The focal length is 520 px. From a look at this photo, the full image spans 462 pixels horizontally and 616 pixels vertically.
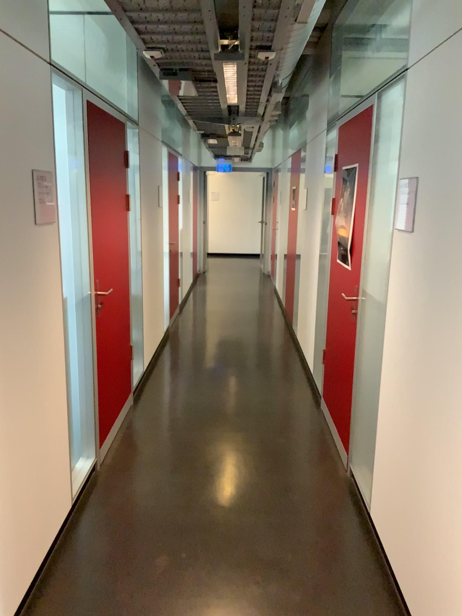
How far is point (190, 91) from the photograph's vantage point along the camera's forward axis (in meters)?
3.59

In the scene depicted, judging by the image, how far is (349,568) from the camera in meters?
2.29

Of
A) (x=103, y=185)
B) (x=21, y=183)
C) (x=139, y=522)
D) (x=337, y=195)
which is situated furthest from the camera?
(x=337, y=195)

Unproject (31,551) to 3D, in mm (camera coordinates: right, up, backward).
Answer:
(-809, -1017, -2098)

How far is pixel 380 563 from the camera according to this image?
7.50ft

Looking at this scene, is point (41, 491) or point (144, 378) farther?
point (144, 378)

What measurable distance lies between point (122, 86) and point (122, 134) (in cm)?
49

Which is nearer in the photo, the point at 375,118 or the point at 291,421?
the point at 375,118

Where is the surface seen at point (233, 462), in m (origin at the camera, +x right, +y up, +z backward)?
(0.02, -0.99, -3.18)

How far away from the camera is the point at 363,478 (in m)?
2.80

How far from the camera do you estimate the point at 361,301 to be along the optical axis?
2.95 m

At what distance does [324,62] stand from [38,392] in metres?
3.60

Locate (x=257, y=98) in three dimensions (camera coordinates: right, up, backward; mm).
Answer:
(185, 1367, -3477)

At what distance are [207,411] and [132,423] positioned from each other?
0.57 metres

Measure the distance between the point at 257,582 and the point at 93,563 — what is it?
73 cm

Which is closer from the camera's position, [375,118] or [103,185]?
[375,118]

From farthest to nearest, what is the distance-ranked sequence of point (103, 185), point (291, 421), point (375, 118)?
point (291, 421)
point (103, 185)
point (375, 118)

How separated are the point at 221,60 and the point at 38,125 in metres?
1.08

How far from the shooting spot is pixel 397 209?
2162 mm

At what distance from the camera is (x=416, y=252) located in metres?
1.95

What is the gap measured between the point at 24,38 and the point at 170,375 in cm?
318

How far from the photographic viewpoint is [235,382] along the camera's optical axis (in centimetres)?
449

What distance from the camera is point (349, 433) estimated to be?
3.09 m
